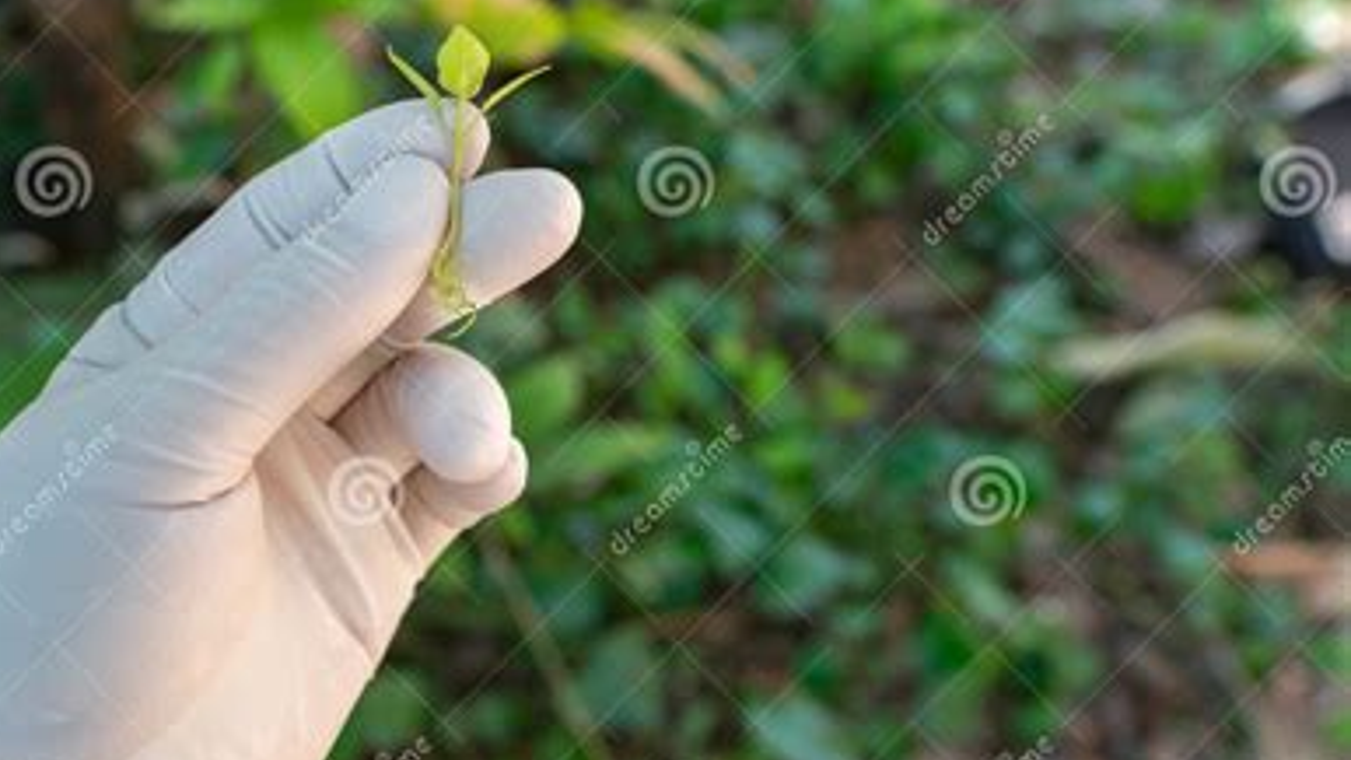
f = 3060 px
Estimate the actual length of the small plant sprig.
~6 cm.
